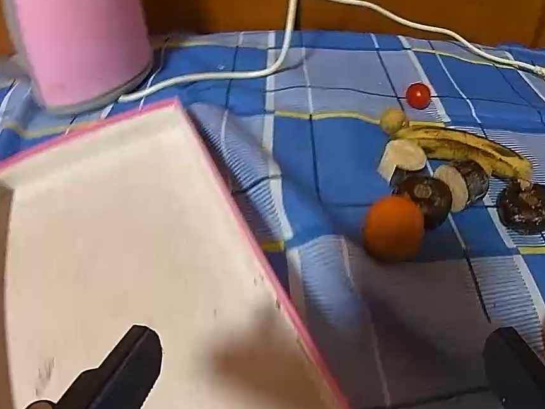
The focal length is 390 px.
Hooking the pink-rimmed white cardboard tray near (x=116, y=225) and towing it rightward across the picture would take it which way, away from the centre or toward the centre?

Toward the centre

Sliding the pink-rimmed white cardboard tray near (x=116, y=225) straight sideways out of the frame, which way is the longer trip, right or left?

Right

Suppose a fan blew on the small orange near (x=393, y=228) from the side that faces away from the centre of the picture. Which way would it get pushed, left or right?

Left

